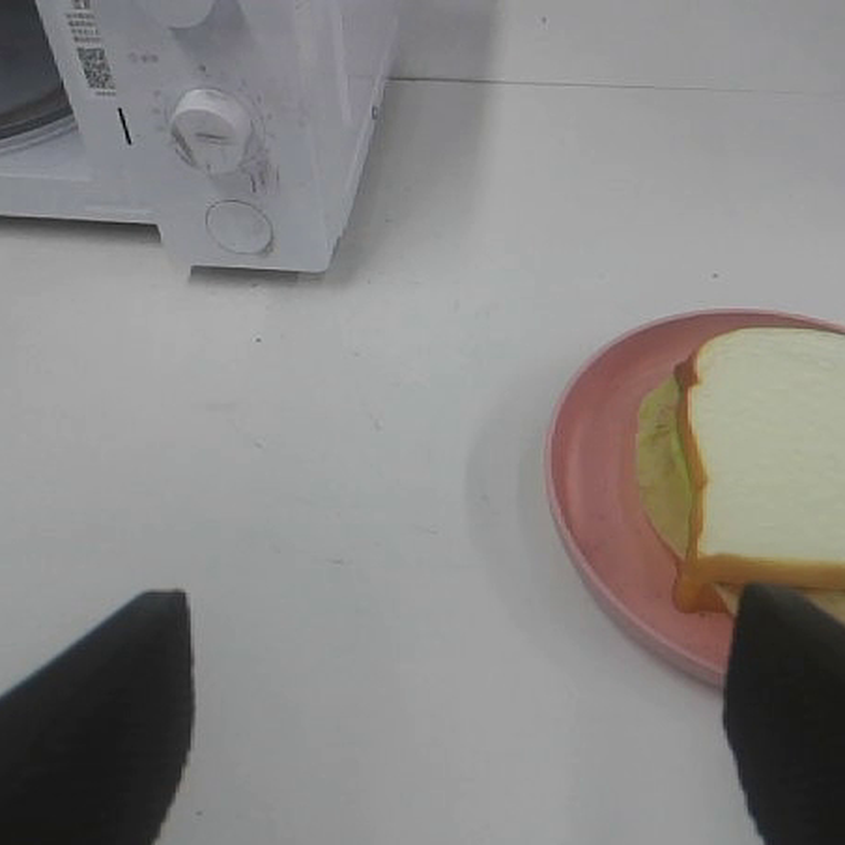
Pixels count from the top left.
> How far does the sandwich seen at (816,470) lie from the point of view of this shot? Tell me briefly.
The range from the camera to the sandwich seen at (816,470) is 38.7 cm.
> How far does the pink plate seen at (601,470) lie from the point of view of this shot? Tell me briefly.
The range from the camera to the pink plate seen at (601,470) is 44.4 cm.
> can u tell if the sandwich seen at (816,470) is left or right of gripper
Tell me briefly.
For alignment with the sandwich seen at (816,470), the direction of travel is right.
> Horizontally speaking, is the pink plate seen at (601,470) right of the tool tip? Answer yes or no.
Yes
